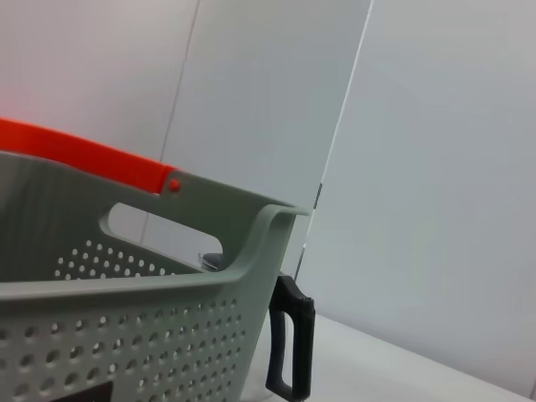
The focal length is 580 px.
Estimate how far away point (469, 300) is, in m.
0.848
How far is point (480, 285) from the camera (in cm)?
84.3
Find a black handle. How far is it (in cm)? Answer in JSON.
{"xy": [289, 301], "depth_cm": 50.7}
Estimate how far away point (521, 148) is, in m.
0.825
